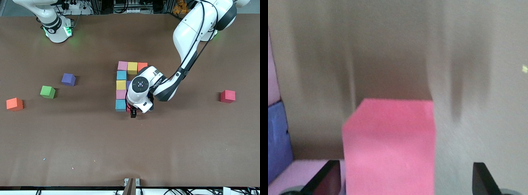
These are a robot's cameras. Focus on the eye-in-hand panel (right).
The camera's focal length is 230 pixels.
Input: In the end effector's frame, what displacement reaches the pink-red block at pixel (389,153)? (Unit: cm)
Output: left 0.8 cm; up 2.7 cm; back 3.0 cm
